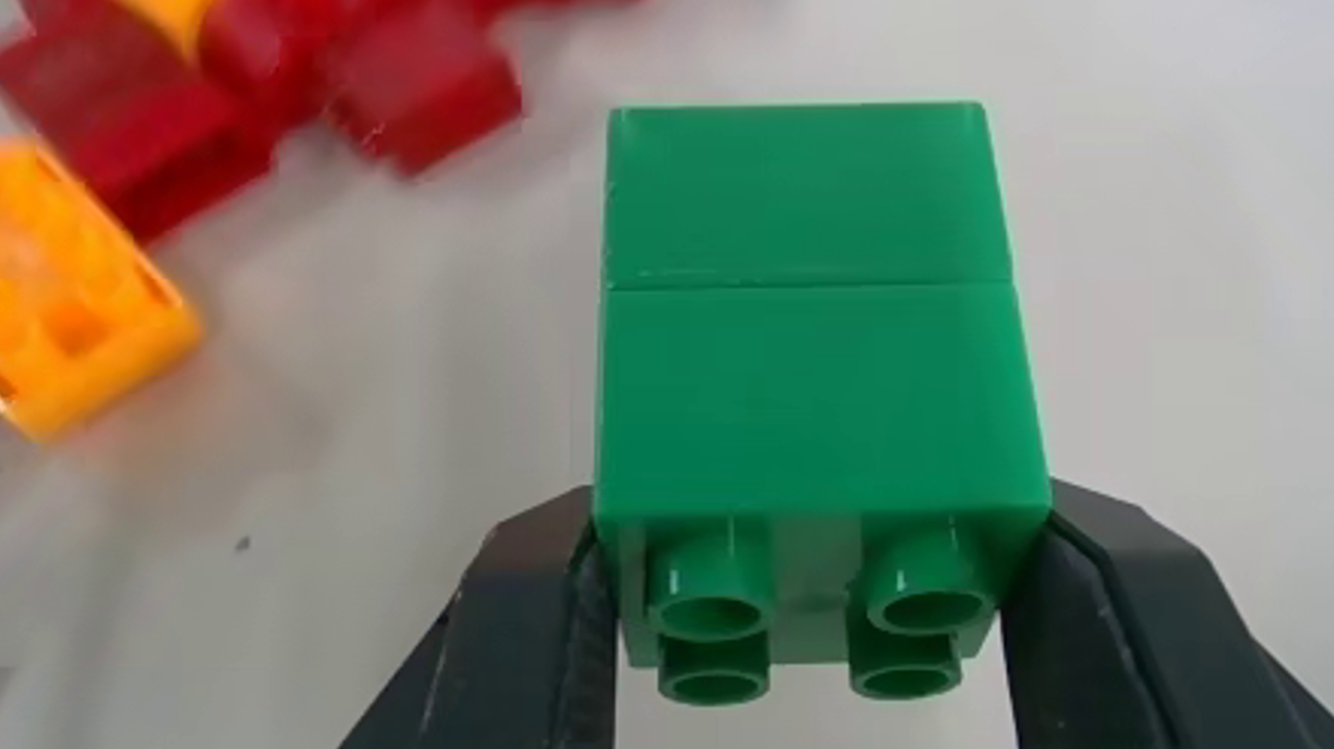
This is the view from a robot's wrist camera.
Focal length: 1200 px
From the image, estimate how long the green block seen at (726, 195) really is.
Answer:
The length of the green block seen at (726, 195) is about 3.2 cm.
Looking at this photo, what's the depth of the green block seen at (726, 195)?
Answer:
The z-distance from the camera to the green block seen at (726, 195) is 9.8 cm.
